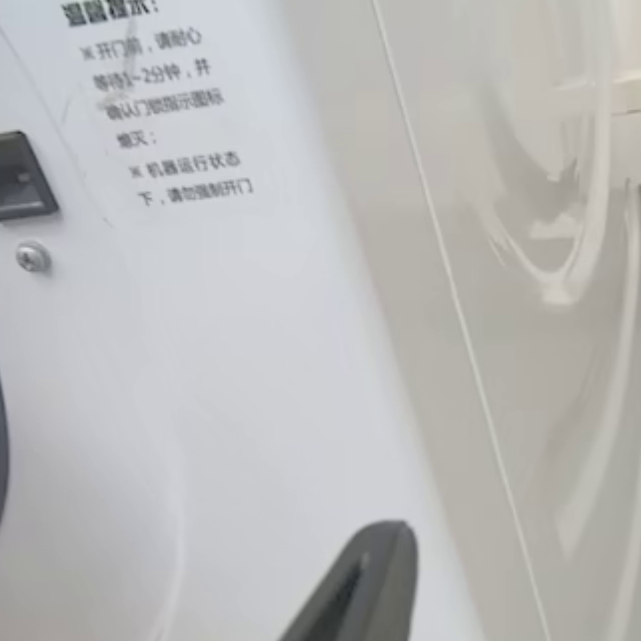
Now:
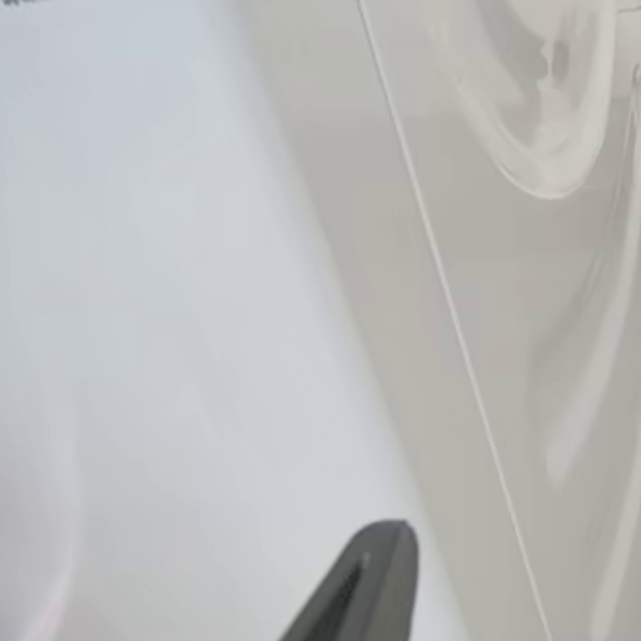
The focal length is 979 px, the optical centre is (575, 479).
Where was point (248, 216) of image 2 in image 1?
[344, 351]
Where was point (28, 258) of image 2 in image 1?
[164, 380]
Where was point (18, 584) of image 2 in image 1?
out of view
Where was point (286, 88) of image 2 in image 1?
[375, 257]
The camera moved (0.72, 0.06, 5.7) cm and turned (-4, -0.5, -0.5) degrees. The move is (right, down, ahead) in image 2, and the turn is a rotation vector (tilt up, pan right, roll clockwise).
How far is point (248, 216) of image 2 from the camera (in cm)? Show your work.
Match in image 1: (344, 351)
Lens distortion: small
Corrected for the turn = (344, 351) rotated by (4, 0.5, 0.5) degrees = (352, 279)
Disparity in x = 352 - 248 = 104 px
Pixels from centre = 352 - 575 = -223 px
Depth = (focal length * move right - pixels from centre * move ahead) / disparity = (979 * 0.72 - (-223) * 5.7) / 104 = (704.88 - (-1271.1)) / 104 = 1975.98 / 104 = 19.0 cm
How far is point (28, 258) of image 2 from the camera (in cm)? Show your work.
Match in image 1: (164, 380)
Lens distortion: small
Corrected for the turn = (164, 380) rotated by (4, 0.5, 0.5) degrees = (171, 307)
Disparity in x = 171 - 28 = 143 px
Pixels from centre = 171 - 575 = -404 px
Depth = (focal length * move right - pixels from centre * move ahead) / disparity = (979 * 0.72 - (-404) * 5.7) / 143 = (704.88 - (-2302.8)) / 143 = 3007.68 / 143 = 21.0 cm
